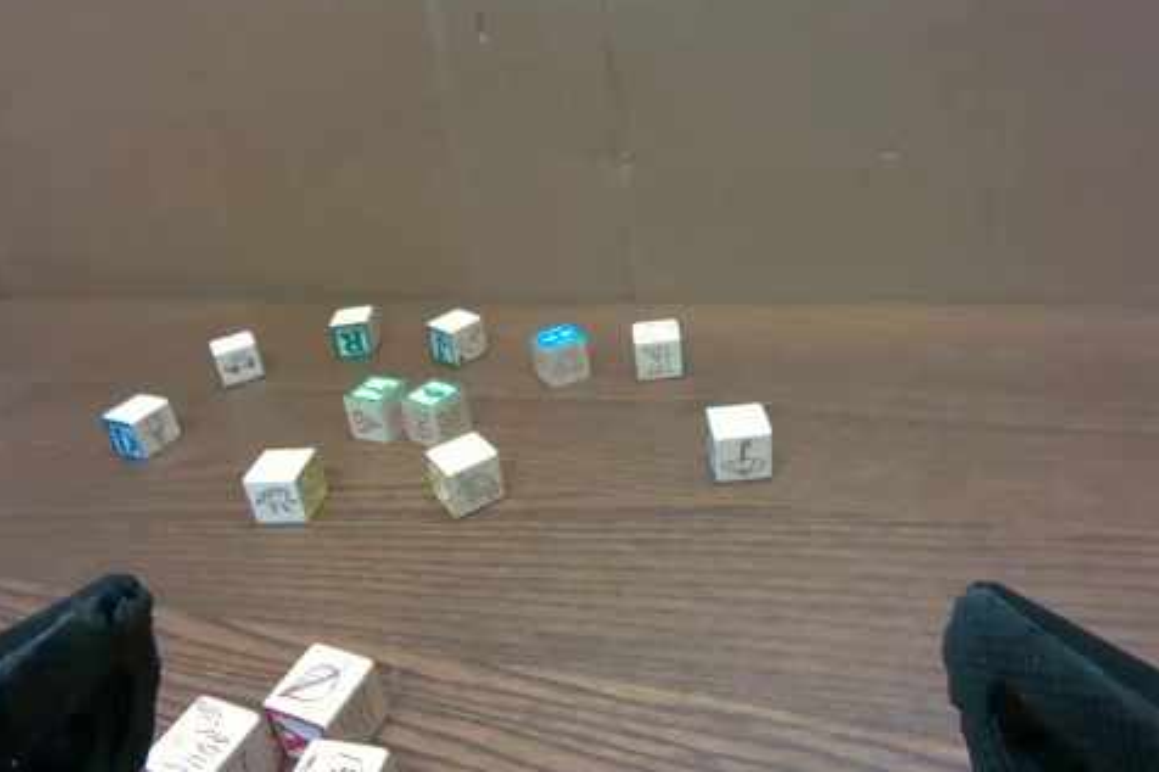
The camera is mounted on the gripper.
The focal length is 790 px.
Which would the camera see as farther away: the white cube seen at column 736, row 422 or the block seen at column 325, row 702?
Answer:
white cube
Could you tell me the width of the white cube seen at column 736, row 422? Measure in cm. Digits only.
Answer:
3.2
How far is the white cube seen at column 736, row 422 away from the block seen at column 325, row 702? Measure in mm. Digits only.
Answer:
240
